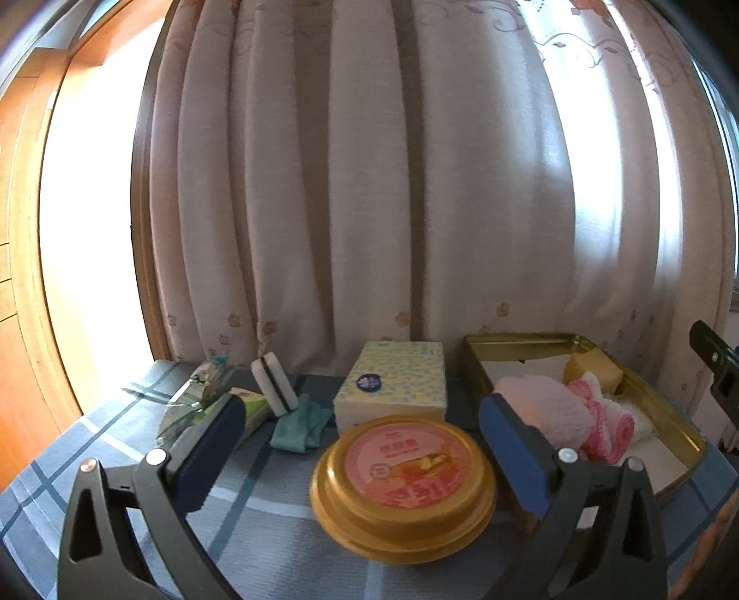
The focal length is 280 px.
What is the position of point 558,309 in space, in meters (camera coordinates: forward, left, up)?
(0.312, -0.264, 0.009)

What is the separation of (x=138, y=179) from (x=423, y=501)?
1.890 feet

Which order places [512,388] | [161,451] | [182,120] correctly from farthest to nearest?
[182,120], [512,388], [161,451]

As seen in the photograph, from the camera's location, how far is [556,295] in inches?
11.91

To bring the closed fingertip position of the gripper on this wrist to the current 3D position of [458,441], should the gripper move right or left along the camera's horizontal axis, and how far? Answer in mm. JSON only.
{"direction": "right", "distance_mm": 64}

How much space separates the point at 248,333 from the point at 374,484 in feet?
0.909

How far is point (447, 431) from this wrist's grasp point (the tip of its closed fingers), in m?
0.088

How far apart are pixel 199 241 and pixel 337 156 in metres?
0.191

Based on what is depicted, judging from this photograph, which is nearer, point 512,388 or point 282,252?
point 512,388

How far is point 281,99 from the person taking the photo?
23.0 cm

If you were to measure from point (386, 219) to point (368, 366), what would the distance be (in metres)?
0.150

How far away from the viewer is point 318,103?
0.798 feet

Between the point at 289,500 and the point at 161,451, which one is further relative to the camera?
the point at 289,500

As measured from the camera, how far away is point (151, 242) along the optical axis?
368 millimetres

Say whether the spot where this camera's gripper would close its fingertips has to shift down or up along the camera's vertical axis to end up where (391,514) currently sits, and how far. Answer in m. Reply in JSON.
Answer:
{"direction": "down", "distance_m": 0.065}

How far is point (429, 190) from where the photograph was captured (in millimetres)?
273

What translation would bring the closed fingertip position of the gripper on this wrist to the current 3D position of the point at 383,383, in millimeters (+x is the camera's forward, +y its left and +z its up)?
(109, -19, -24)

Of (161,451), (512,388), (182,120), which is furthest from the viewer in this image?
(182,120)

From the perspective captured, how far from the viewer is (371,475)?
144 mm

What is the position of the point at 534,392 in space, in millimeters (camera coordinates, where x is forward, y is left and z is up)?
(162, -118, -52)

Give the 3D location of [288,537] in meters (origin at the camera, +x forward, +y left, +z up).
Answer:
(0.142, 0.049, -0.148)

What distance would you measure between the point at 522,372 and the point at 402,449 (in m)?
0.240

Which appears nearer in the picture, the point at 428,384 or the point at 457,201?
the point at 428,384

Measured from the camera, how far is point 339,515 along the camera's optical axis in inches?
5.01

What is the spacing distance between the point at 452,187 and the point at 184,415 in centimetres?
35.5

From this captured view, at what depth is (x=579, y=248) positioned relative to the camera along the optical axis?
27.2 cm

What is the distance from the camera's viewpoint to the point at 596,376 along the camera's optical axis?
0.213m
